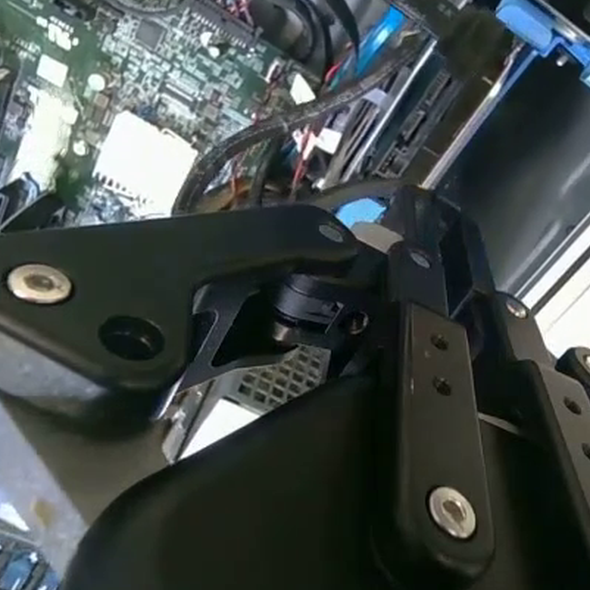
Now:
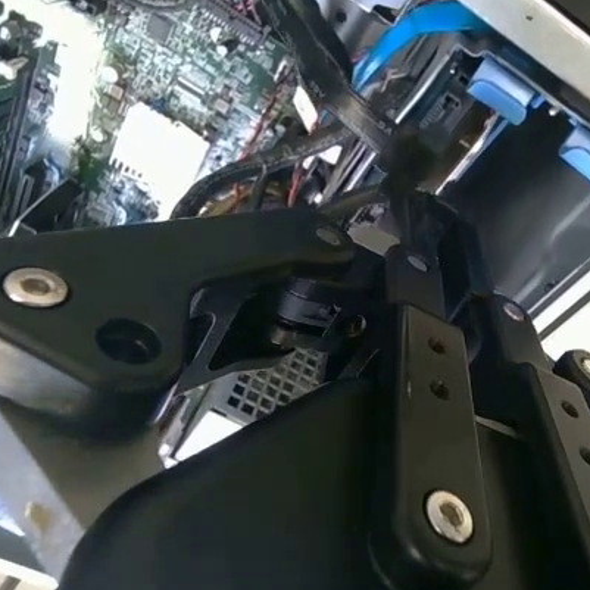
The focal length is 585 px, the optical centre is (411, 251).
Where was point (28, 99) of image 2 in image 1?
[6, 113]
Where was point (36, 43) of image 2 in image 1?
[18, 54]
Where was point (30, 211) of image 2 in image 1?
[9, 220]
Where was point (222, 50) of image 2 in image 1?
[214, 53]
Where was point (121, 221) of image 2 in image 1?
hidden
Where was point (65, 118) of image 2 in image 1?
[43, 133]
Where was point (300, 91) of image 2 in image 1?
[299, 80]
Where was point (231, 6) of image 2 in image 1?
[224, 8]
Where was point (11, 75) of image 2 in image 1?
out of view
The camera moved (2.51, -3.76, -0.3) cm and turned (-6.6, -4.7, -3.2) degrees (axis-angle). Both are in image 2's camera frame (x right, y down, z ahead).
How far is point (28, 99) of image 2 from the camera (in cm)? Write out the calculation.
Same point in image 1: (6, 113)
Lens distortion: too large to triangulate
Depth by eye ≈ 32.1 cm
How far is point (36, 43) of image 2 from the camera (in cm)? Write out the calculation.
Same point in image 1: (18, 54)
Lens distortion: too large to triangulate
Depth by eye ≈ 30.2 cm
